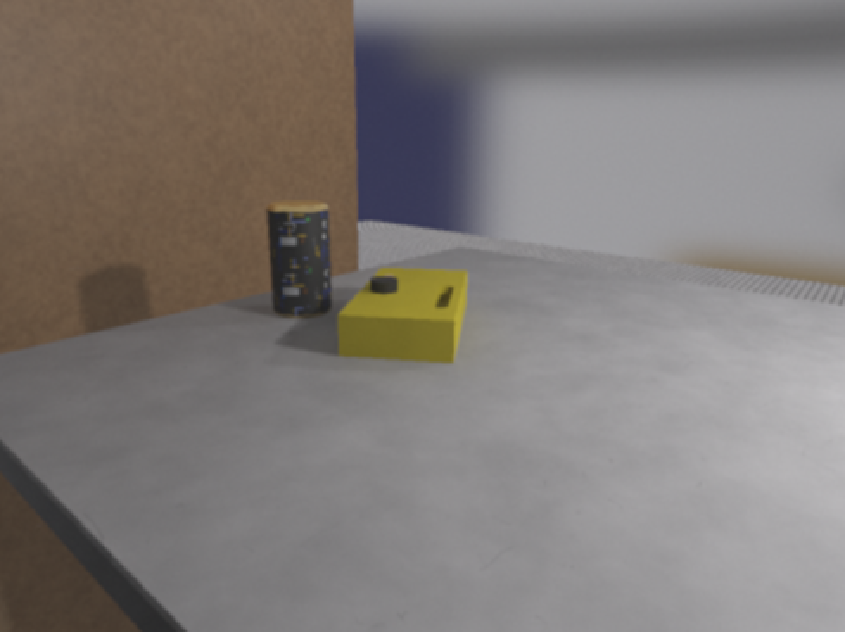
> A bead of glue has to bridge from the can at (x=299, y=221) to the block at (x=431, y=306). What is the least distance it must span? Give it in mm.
45
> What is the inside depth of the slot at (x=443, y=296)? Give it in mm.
18
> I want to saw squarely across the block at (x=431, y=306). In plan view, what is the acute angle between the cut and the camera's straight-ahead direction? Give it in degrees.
82
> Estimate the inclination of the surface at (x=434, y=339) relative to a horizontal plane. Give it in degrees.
90
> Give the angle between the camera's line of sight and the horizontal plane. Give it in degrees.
18
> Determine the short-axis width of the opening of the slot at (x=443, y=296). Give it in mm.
15
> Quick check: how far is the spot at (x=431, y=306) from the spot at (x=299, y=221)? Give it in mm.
171
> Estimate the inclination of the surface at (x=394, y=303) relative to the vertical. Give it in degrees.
90
